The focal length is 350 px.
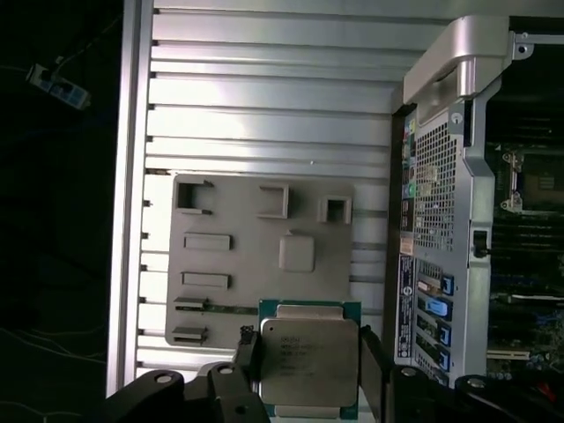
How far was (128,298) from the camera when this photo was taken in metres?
0.43

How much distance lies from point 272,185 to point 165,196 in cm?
14.0

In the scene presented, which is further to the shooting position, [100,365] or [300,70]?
[100,365]

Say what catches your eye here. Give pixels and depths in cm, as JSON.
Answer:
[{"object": "grey fixture plate", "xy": [229, 256], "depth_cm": 41.9}, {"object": "cpu", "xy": [308, 357], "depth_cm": 15.2}]

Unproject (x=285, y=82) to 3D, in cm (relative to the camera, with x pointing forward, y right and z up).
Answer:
(42.5, 0.6, 16.6)

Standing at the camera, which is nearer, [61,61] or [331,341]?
[331,341]

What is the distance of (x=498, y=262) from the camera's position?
401mm

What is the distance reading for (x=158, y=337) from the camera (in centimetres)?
43.0

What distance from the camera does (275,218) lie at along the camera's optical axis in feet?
1.37

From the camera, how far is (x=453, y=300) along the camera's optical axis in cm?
27.3

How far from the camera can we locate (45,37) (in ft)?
4.09

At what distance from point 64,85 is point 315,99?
1200 mm

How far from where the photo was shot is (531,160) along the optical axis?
1.309ft

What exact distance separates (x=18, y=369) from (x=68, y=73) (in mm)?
1107

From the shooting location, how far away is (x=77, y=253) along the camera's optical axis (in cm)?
125.8

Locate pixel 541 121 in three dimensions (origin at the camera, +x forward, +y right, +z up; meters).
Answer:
(0.399, 0.302, 0.112)

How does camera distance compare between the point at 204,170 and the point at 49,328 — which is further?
the point at 49,328

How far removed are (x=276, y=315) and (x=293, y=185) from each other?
0.28 metres
